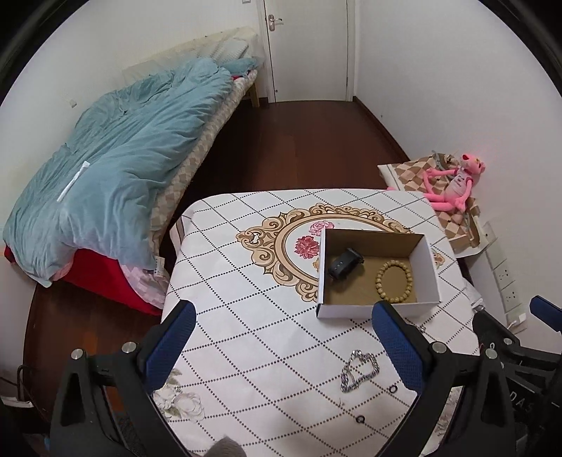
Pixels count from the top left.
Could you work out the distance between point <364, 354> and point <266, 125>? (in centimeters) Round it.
179
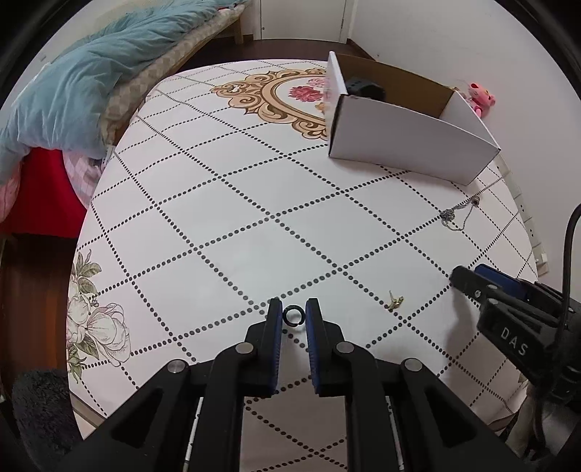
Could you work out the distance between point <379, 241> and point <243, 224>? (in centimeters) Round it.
10
